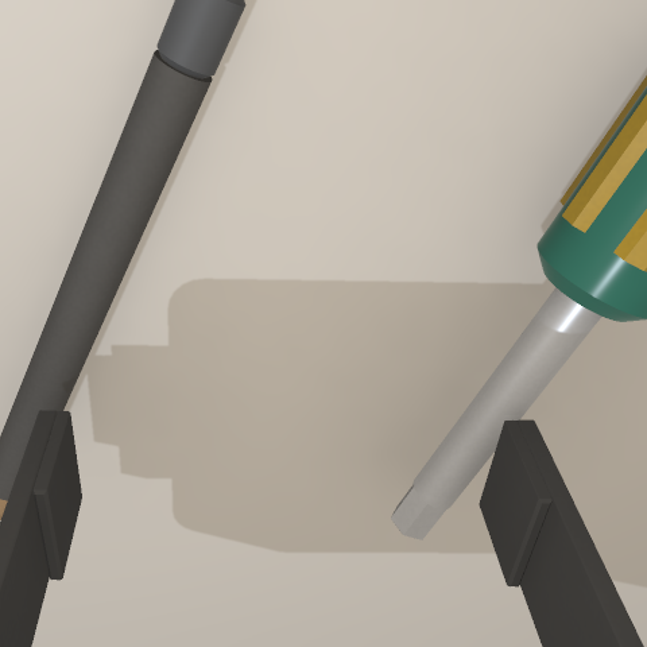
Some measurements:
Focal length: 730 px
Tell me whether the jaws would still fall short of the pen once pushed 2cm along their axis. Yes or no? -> no
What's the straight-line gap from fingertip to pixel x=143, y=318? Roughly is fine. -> Approximately 4cm.
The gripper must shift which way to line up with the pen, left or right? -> Pretty sure it's left.
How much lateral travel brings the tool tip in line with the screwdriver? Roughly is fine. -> It's 4cm to the right.
